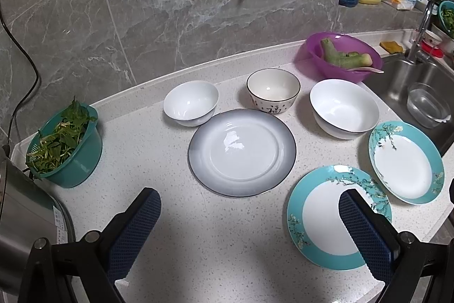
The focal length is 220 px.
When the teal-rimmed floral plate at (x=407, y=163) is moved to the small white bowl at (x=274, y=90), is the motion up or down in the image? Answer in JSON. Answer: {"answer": "up"}
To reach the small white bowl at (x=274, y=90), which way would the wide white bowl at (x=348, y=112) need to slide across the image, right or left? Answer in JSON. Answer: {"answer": "left"}
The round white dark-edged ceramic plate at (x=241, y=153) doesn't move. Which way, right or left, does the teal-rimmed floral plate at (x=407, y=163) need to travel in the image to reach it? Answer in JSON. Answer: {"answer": "left"}
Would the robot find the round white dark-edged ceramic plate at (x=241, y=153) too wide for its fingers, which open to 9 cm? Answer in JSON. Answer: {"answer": true}
